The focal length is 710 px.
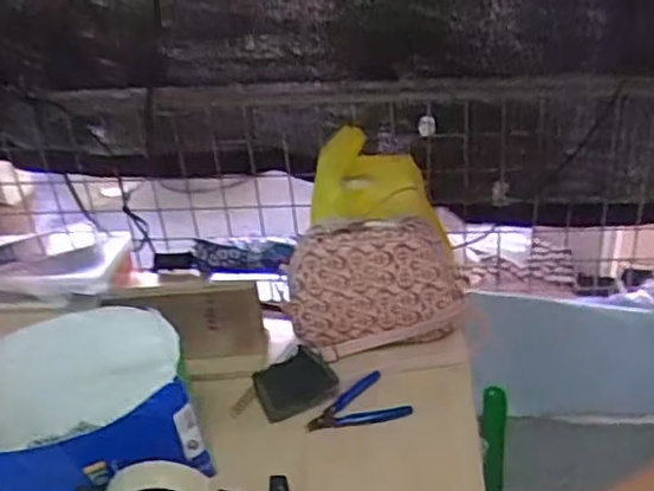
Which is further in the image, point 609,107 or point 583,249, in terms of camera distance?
point 583,249

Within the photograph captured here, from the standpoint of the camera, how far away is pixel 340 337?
0.991 metres

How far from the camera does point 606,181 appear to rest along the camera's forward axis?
118.0 cm

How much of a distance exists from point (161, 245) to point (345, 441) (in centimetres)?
62.4

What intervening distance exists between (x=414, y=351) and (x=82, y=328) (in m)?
0.428

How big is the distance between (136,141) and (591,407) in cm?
99.0

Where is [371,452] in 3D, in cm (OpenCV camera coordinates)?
(5.1, 23.5, 78.4)

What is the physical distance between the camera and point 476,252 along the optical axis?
3.997 ft

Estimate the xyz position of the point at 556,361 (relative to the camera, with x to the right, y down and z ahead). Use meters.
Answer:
(0.442, 0.224, 1.323)

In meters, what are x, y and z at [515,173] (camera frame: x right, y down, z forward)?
(0.317, -0.120, 1.178)

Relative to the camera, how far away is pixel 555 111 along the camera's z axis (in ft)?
3.626

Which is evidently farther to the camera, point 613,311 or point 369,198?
point 613,311

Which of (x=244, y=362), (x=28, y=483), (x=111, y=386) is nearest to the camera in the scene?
(x=28, y=483)

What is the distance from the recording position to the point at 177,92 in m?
1.123

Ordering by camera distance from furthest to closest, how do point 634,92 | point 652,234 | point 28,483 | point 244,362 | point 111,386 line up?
point 652,234 → point 634,92 → point 244,362 → point 111,386 → point 28,483

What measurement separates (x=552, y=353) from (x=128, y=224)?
81.7 cm

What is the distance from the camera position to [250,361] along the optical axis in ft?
3.278

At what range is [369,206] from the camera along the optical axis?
1.103 m

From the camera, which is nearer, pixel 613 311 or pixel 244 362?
pixel 244 362

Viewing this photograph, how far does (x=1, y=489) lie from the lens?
2.206 ft

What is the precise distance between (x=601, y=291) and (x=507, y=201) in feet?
0.817

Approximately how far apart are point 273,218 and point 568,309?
563 mm

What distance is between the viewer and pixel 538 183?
118.0 cm
